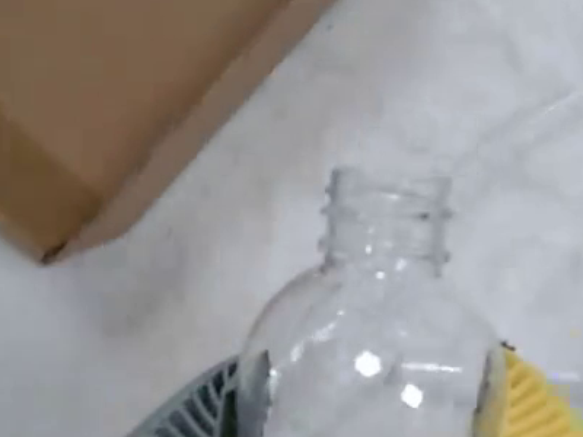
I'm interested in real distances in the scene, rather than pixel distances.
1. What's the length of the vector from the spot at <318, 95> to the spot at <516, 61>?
About 2.4 in.
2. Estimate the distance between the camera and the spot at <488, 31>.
About 8.0 in.
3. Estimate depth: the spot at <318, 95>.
About 8.4 in.
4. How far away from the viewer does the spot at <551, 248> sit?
About 8.1 in.
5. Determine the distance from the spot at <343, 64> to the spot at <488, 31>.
About 1.8 in.
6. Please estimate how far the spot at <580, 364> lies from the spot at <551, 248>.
About 1.6 in.
